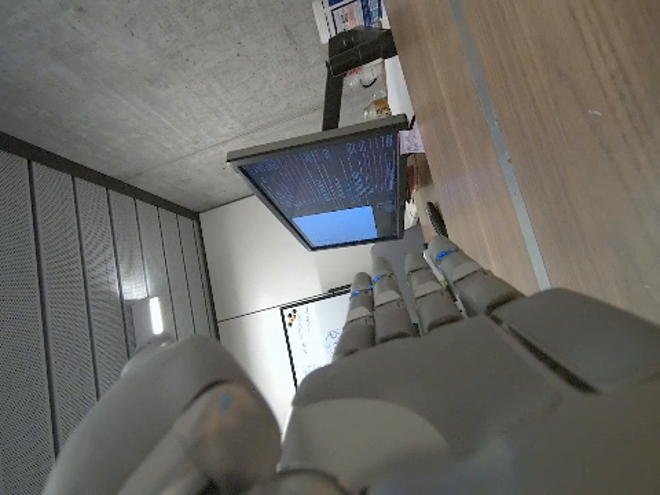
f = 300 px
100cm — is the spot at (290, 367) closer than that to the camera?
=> No.
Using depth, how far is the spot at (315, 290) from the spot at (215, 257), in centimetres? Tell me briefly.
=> From the spot at (315, 290) to the spot at (215, 257) it is 87.1cm.
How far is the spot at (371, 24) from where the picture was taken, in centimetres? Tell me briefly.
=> Relative to the camera, the spot at (371, 24) sits at a depth of 94.4cm.
